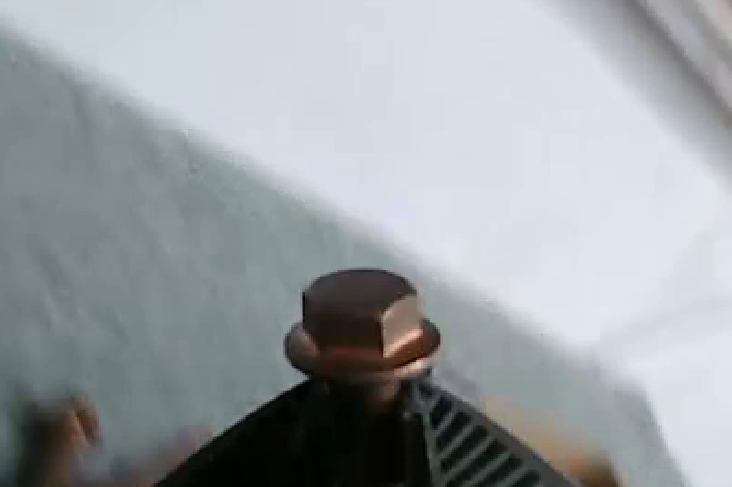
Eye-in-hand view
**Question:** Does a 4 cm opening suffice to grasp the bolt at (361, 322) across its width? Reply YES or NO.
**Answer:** YES.

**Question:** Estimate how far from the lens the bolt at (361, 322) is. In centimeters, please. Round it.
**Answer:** 12

